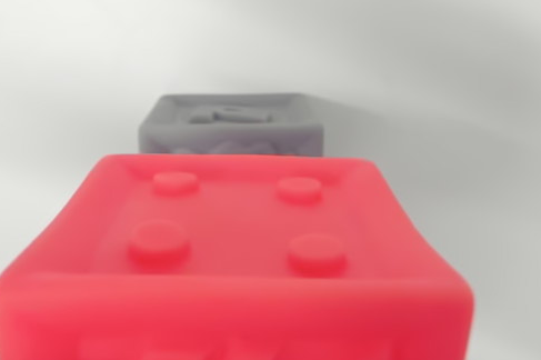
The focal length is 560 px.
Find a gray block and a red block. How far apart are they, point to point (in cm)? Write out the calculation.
Gray block: at (262, 123), depth ~ 16.7 cm
Red block: at (201, 290), depth ~ 6.6 cm
Gap across the image ~ 2.9 cm
Depth gap = 16.7 - 6.6 = 10.1 cm
Straight-line distance = sqrt(gap across the image**2 + depth gap**2) = sqrt(2.9**2 + 10.1**2) = 10.5 cm
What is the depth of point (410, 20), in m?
0.20
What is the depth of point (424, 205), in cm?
22.6
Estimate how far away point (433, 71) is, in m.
0.21
